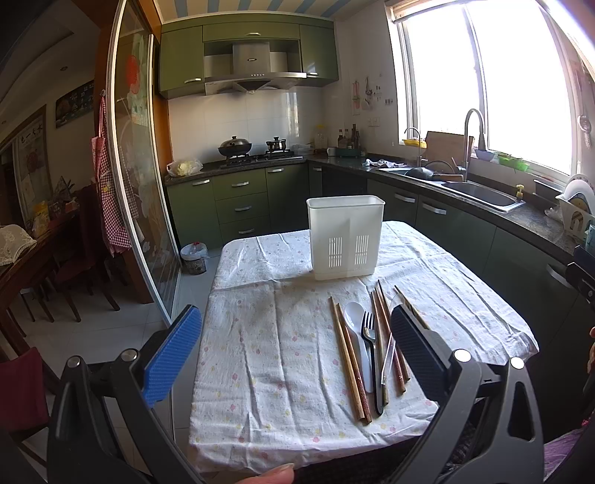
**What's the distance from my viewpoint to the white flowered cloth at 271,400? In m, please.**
The white flowered cloth at 271,400 sits about 0.236 m away.

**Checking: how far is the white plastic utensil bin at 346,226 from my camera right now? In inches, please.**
Roughly 16.1 in.

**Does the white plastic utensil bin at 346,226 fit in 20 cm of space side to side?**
yes

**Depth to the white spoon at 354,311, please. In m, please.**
About 0.369 m.

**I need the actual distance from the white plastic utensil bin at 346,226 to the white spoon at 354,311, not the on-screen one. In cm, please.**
About 15.3 cm, straight-line.

